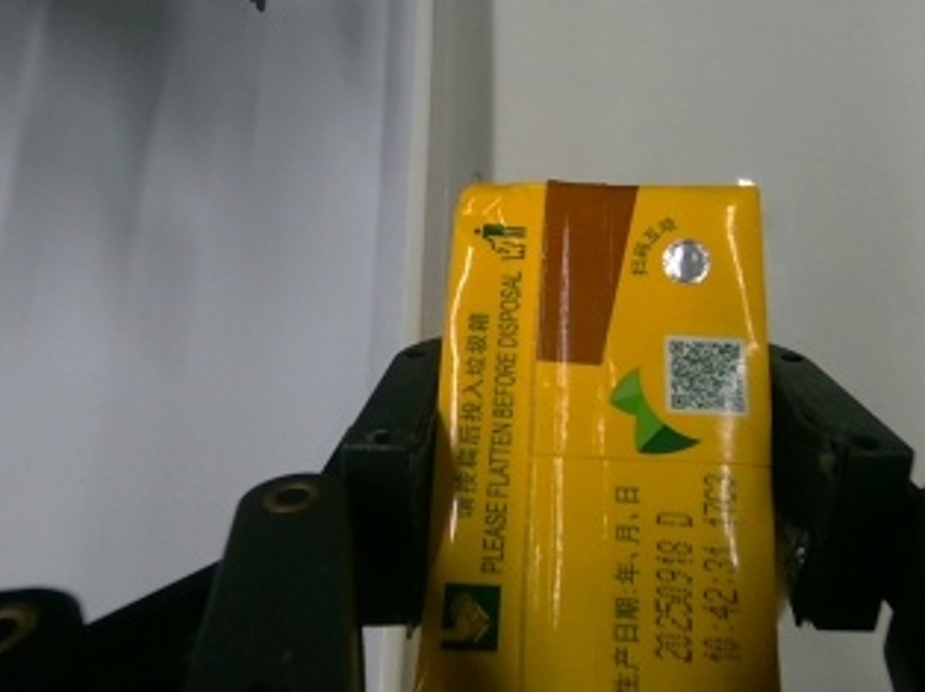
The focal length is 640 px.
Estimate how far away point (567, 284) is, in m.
0.077
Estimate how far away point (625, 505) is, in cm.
7.0
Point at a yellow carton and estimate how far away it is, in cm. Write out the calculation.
Location: (605, 555)
Endpoints: (443, 437), (767, 437)
Size in the image = 767 − 443 = 324 px
Actual size ≈ 3.7 cm
Distance from the camera = focal length × actual size / size in the image = 640 × 3.7 / 324 = 7.3 cm
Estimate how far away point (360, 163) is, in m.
0.203
